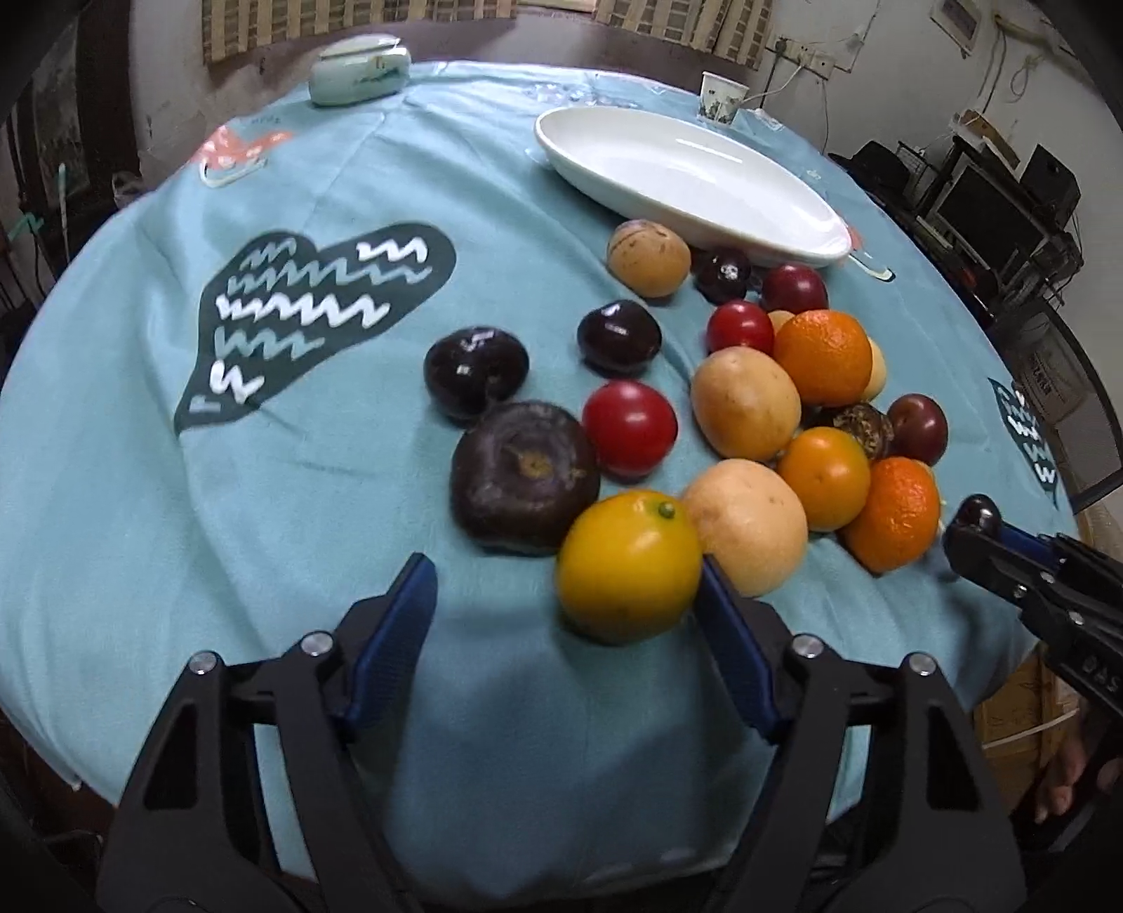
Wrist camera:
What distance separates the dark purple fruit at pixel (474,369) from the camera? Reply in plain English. Looks like 136 millimetres.
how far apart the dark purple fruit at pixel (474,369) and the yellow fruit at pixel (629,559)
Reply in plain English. roughly 79 millimetres
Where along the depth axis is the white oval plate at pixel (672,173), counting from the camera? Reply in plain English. About 301 millimetres from the camera.
